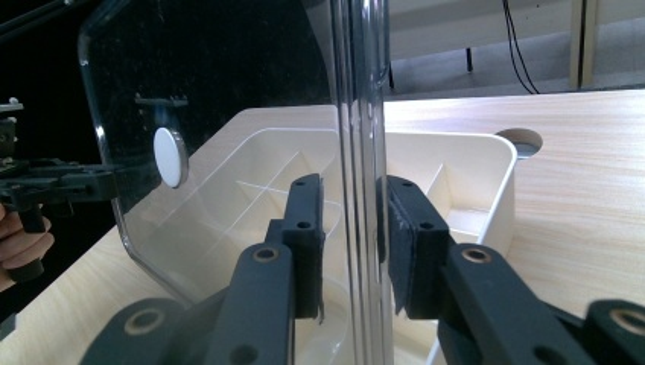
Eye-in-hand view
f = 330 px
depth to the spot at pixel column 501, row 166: 9.4 inches
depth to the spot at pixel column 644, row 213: 8.8 inches
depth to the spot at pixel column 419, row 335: 8.8 inches
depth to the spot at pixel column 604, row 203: 9.5 inches
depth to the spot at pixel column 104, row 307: 16.0 inches
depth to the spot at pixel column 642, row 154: 10.1 inches
